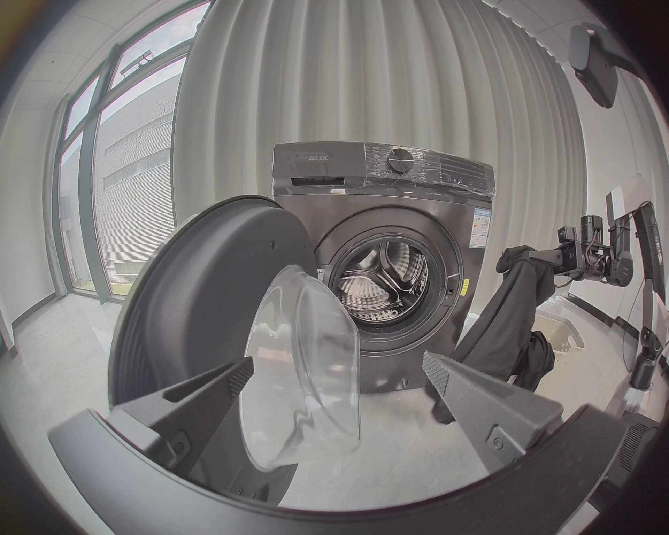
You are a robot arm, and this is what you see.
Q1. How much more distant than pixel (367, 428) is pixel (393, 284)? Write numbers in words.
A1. twelve inches

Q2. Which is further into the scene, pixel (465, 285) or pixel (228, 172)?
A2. pixel (228, 172)

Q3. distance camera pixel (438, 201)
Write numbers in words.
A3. fifteen inches

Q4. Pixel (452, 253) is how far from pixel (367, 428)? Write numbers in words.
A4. twenty-five inches

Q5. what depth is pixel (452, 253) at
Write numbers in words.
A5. seventeen inches

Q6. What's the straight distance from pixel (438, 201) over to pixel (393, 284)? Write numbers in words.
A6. eighteen inches

